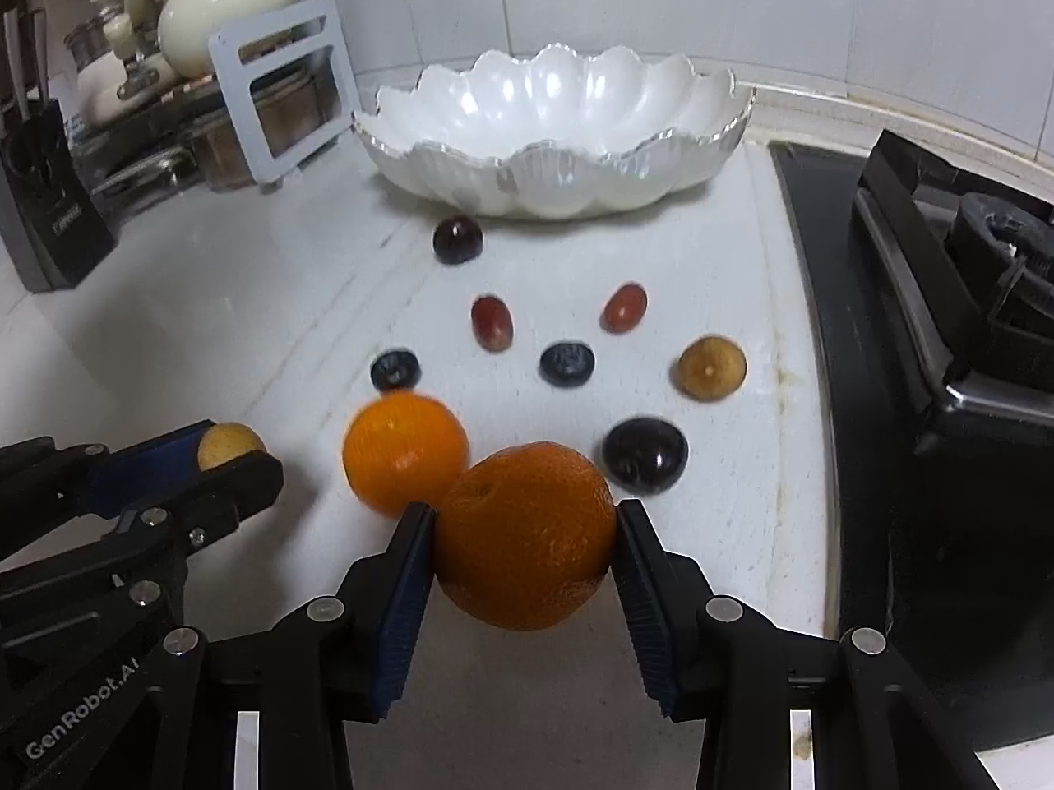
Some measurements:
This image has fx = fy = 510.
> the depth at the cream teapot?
325 mm.
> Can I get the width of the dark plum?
29 mm.
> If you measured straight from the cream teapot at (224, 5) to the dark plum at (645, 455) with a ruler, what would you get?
527 mm.
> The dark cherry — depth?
274 mm.
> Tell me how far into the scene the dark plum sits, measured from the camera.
162 mm.
